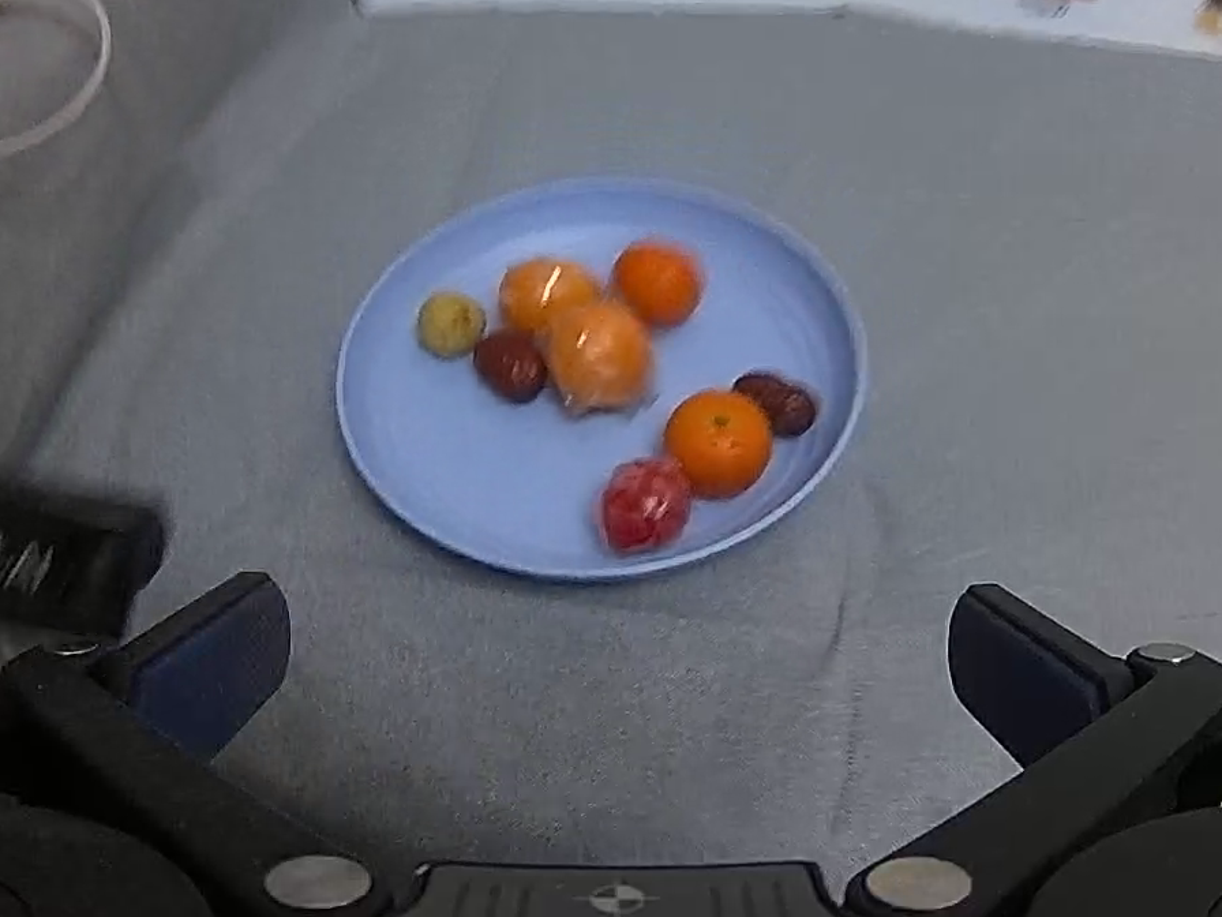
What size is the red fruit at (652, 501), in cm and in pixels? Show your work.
Actual size ≈ 3.2 cm
Opposite edges: (597, 513), (692, 494)
Size in the image = √((692 − 597)² + (513 − 494)²) = 97 px
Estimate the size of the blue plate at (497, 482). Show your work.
Actual size ≈ 19.9 cm
Opposite edges: (337, 379), (865, 379)
Size in the image = 865 − 337 = 528 px
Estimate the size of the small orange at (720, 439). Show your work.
Actual size ≈ 3.8 cm
Opposite edges: (690, 396), (751, 484)
Size in the image = √((751 − 690)² + (484 − 396)²) = 107 px
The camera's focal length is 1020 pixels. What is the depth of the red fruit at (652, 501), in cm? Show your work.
Depth = focal length × actual size / size in the image = 1020 × 3.2 / 97 = 33.6 cm
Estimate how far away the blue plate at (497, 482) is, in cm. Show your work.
Depth = focal length × actual size / size in the image = 1020 × 19.9 / 528 = 38.4 cm
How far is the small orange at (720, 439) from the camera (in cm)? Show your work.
Depth = focal length × actual size / size in the image = 1020 × 3.8 / 107 = 36.2 cm
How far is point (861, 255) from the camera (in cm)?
44.7
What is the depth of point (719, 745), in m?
0.297
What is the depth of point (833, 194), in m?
0.477
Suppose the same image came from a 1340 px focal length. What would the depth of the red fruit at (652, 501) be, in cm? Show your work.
Depth = focal length × actual size / size in the image = 1340 × 3.2 / 97 = 44.2 cm
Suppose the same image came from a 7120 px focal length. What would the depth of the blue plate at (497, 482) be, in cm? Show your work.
Depth = focal length × actual size / size in the image = 7120 × 19.9 / 528 = 268.3 cm
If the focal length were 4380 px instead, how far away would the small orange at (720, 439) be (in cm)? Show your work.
Depth = focal length × actual size / size in the image = 4380 × 3.8 / 107 = 155.6 cm
